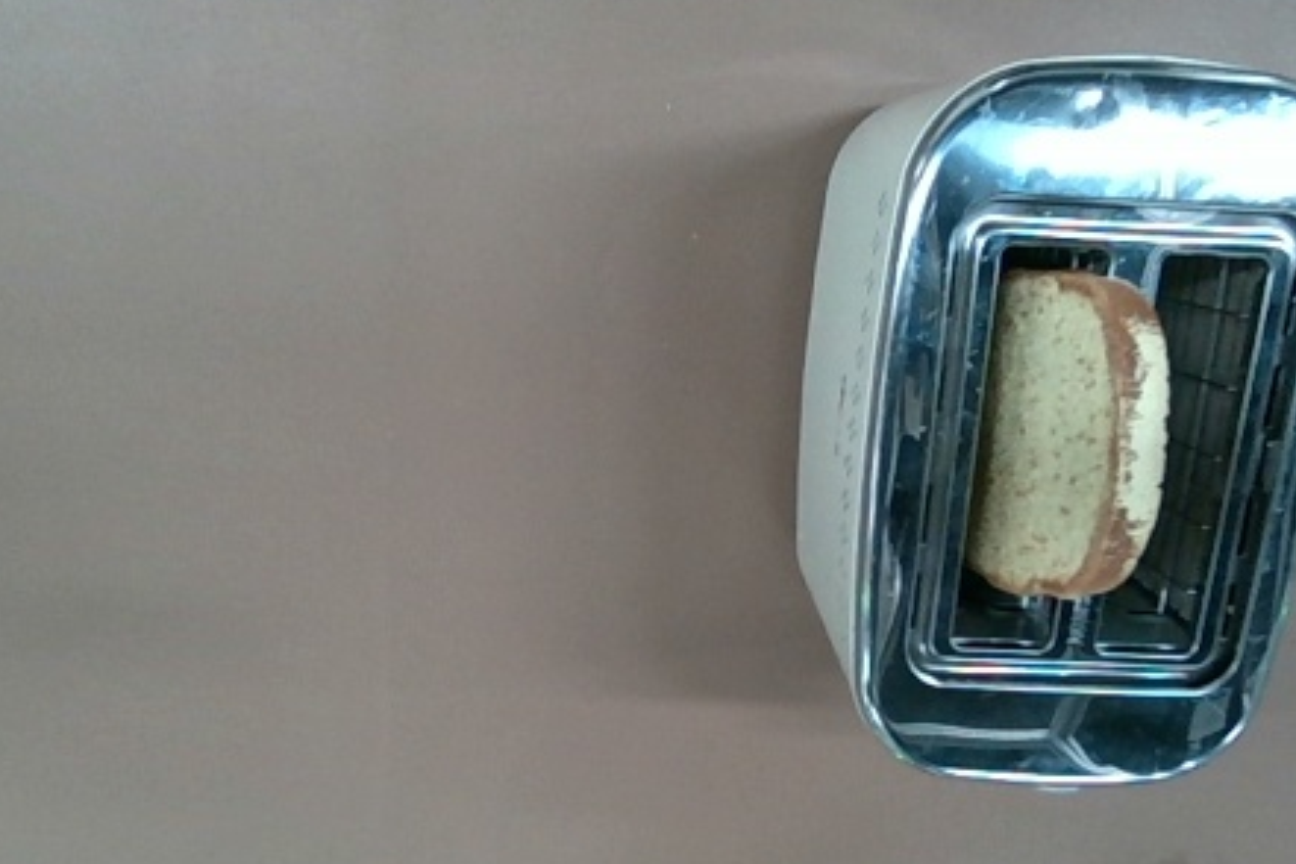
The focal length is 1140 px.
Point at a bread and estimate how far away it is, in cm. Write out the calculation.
Location: (1071, 445)
Edges: (1054, 595), (1092, 274)
Size in the image = sqrt((1092 - 1054)**2 + (595 - 274)**2) = 323 px
Real size ~ 10.1 cm
Distance from the camera = focal length * real size / size in the image = 1140 * 10.1 / 323 = 35.6 cm
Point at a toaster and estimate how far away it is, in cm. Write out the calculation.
Location: (1203, 183)
Edges: (1028, 779), (1111, 58)
Size in the image = sqrt((1111 - 1028)**2 + (779 - 58)**2) = 726 px
Real size ~ 24.5 cm
Distance from the camera = focal length * real size / size in the image = 1140 * 24.5 / 726 = 38.5 cm
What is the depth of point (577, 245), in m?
0.531
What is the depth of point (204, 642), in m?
0.586
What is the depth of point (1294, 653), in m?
0.596
